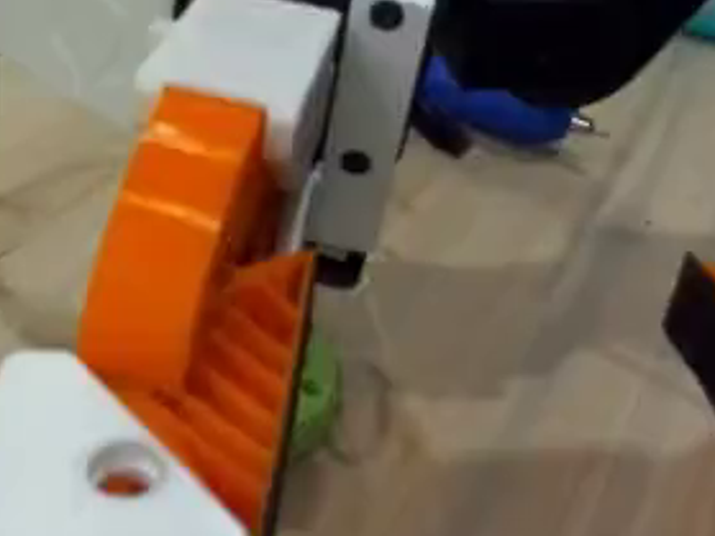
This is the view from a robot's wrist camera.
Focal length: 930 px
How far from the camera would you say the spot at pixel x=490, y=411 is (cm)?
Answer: approximately 40.3cm
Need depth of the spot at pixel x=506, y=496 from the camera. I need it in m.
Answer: approximately 0.367m
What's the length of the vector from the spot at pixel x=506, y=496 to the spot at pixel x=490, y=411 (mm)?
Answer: approximately 45mm
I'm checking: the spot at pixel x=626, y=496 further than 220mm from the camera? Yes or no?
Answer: yes
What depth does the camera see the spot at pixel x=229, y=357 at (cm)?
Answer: approximately 11.1cm
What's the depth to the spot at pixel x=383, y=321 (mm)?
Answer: approximately 436mm
